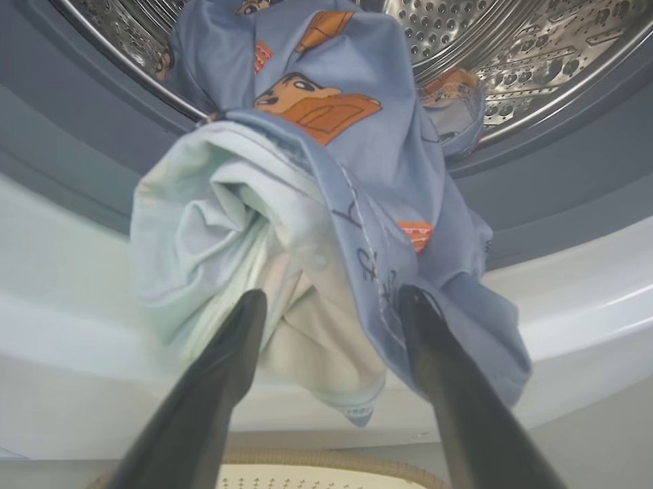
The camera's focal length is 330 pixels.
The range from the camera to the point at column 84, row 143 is 0.104 m.
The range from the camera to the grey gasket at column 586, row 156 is 0.134 m.
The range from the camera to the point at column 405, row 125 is 0.111 m.
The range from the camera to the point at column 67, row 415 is 0.197 m.
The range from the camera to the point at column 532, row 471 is 0.049 m.
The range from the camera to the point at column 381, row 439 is 0.298 m.
